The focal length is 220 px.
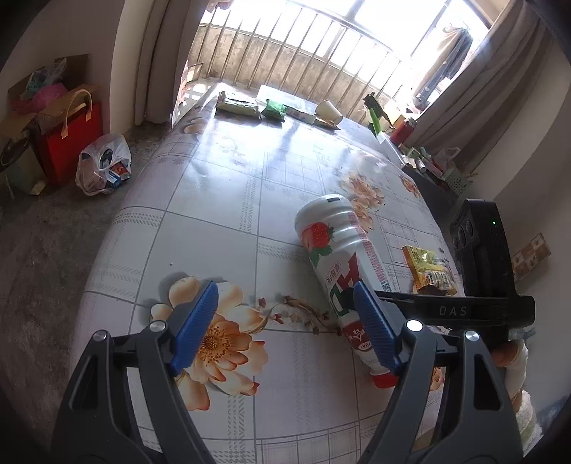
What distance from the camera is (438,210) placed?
3.721 feet

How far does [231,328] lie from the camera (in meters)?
0.158

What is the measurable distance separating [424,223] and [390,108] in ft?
4.814

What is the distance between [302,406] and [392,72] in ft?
7.924

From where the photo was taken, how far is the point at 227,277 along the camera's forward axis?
18.6 cm

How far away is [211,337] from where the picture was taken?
147 millimetres

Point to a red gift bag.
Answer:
(70, 143)

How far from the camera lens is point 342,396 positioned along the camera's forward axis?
0.497 feet

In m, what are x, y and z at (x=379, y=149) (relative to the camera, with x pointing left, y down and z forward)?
(-0.363, -0.303, 0.767)

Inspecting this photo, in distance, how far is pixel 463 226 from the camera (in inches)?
5.69

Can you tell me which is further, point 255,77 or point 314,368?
point 255,77

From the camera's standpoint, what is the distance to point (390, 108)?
1.434 meters

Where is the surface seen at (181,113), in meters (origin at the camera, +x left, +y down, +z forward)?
(0.705, -0.755, 1.189)

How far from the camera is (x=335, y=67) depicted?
5.410ft

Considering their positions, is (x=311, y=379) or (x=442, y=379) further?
(x=442, y=379)

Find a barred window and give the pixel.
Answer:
(321,46)

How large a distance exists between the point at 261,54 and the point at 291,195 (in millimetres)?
2083

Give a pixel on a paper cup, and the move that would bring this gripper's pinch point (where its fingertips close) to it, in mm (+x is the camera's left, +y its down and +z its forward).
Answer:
[328,111], offset (-147, -444, 557)

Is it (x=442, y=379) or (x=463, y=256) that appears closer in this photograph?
(x=463, y=256)

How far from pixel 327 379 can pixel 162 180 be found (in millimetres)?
267
